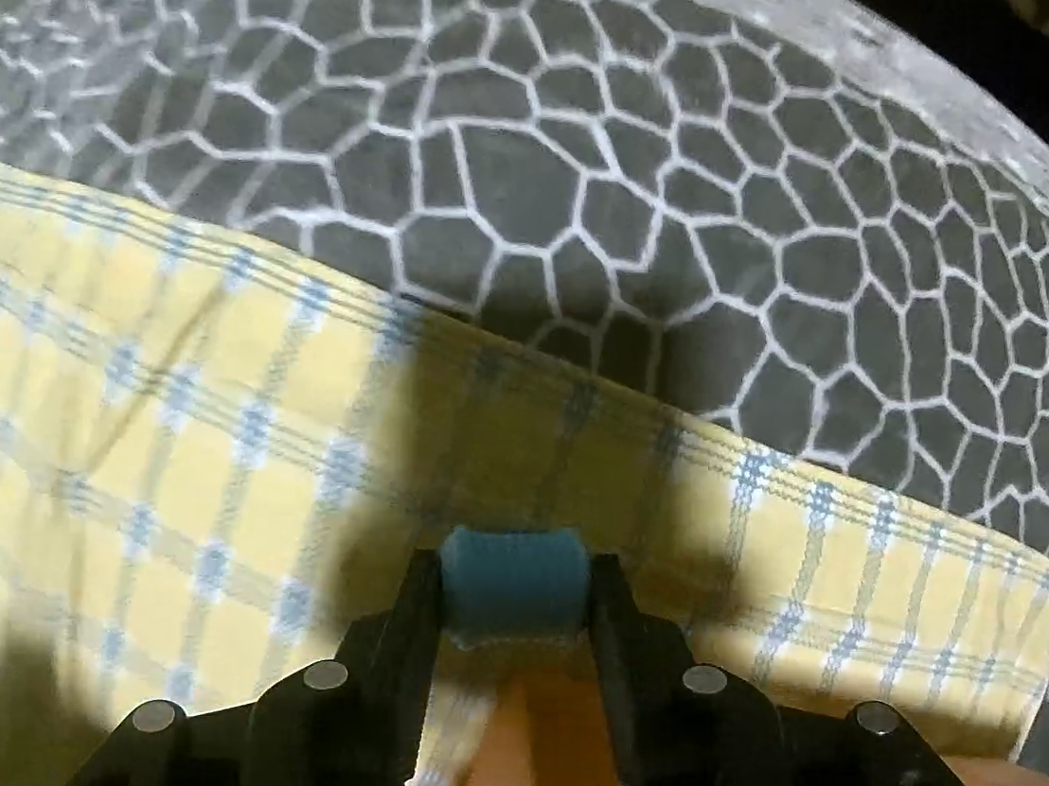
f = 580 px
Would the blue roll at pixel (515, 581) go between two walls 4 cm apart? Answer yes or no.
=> yes
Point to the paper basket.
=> I'd need a view that shows the paper basket, and this one doesn't.
